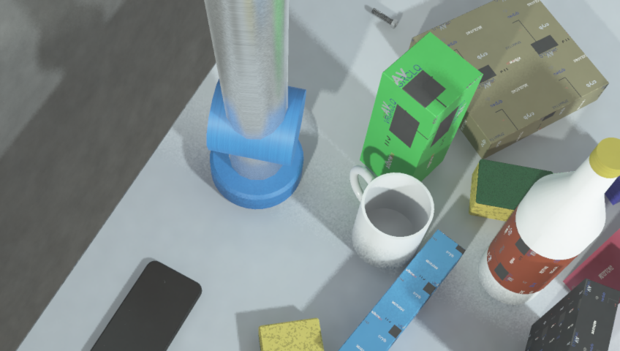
the bolt @ x=385, y=17 depth: 107.5cm
the bottle @ x=550, y=227 distance to camera: 74.9cm
range to the mug @ x=392, y=216: 95.5cm
distance camera to pixel x=401, y=226: 95.0cm
direct distance the mug @ x=392, y=216–the bottle @ x=550, y=227: 24.1cm
which farther pixel x=479, y=91 or pixel x=221, y=23: Pixel x=479, y=91
pixel x=401, y=226 → the sponge @ x=500, y=188 length: 12.2cm
the sponge @ x=500, y=188 z-depth: 93.9cm
